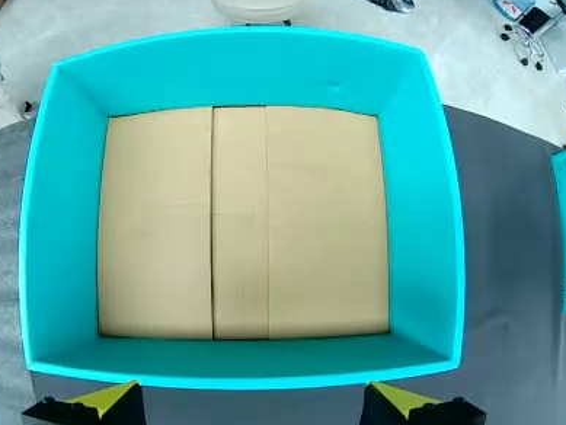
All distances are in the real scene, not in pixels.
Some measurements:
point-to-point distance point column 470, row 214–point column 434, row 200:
0.179 metres
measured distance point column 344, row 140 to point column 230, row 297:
0.235 metres
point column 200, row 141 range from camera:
0.358 metres
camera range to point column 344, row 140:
0.378 metres
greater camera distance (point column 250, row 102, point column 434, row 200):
point column 250, row 102
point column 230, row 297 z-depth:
0.328 metres
